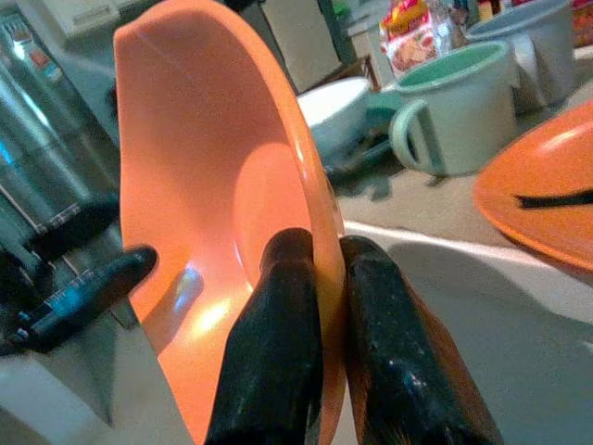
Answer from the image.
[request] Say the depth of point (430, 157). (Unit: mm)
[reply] 299
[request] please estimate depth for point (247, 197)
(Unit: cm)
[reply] 19.2
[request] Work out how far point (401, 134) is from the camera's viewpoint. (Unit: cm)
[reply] 27.9
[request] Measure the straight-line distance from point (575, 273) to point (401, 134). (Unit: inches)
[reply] 5.7
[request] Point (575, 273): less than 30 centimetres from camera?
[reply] Yes
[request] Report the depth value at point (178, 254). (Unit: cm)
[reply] 22.6
